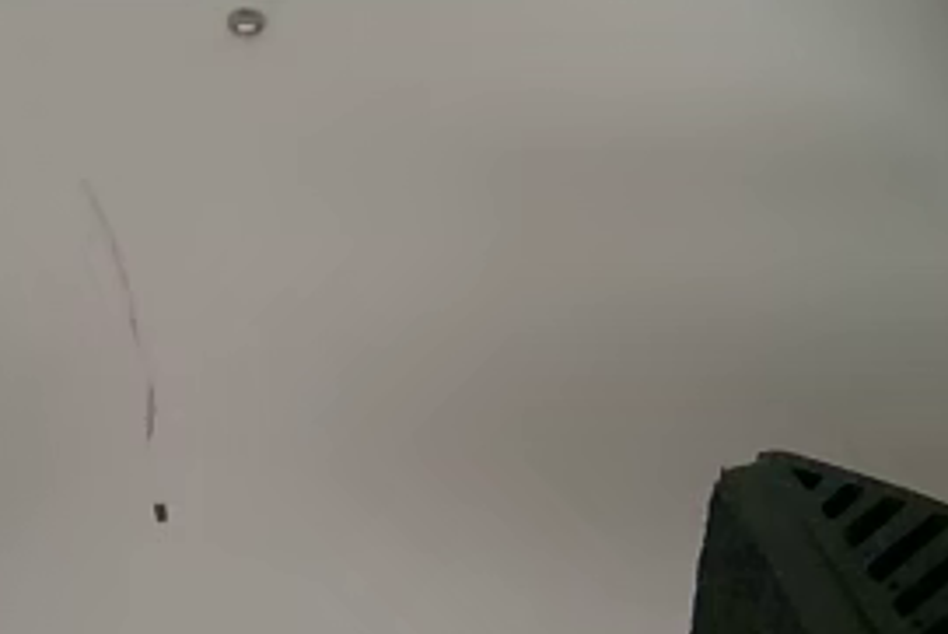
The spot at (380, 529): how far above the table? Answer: 0.0cm
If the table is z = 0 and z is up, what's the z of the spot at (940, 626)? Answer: 30.7cm
